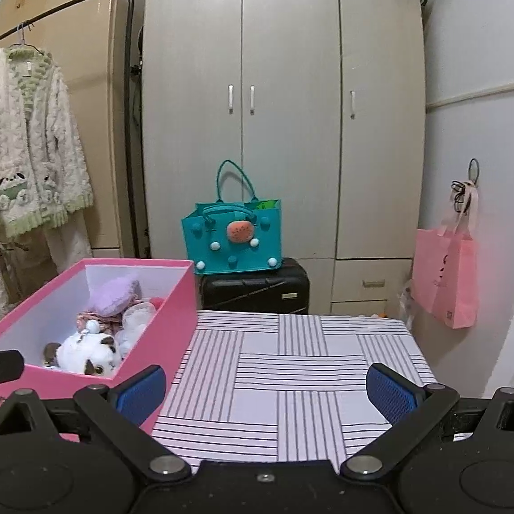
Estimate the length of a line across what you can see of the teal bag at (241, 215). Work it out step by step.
Actual size ≈ 29.3 cm
Endpoints: (184, 217), (280, 215)
Size in pixels = √((280 − 184)² + (217 − 215)²) = 96 px
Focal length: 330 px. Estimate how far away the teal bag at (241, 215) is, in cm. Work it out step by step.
Depth = focal length × actual size ÷ size in pixels = 330 × 29.3 ÷ 96 = 100.7 cm
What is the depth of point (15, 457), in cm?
4.7
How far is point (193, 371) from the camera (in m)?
0.433
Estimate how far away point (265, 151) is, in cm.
109.3
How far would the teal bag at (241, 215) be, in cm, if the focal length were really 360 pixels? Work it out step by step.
Depth = focal length × actual size ÷ size in pixels = 360 × 29.3 ÷ 96 = 109.9 cm
